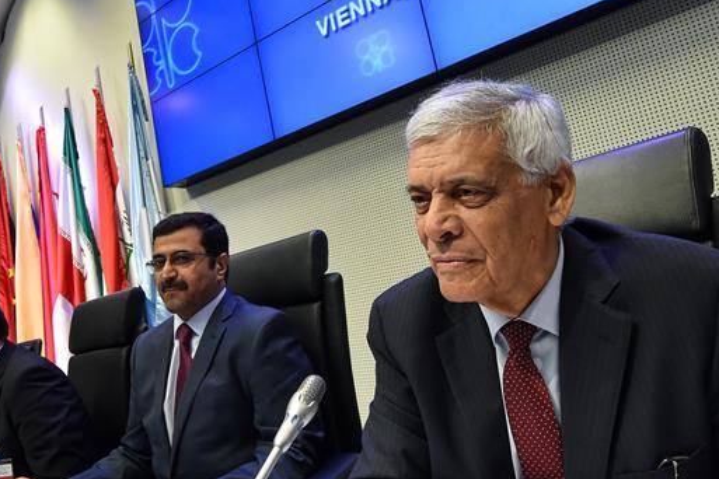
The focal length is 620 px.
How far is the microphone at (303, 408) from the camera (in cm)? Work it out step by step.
Edges: (318, 375), (281, 449)
Physical size across the view ≈ 9.8 cm
Size in pixels = sqrt((318 - 281)^2 + (449 - 375)^2) = 83 px
Distance from the camera = focal length * physical size / size in pixels = 620 * 9.8 / 83 = 73.2 cm
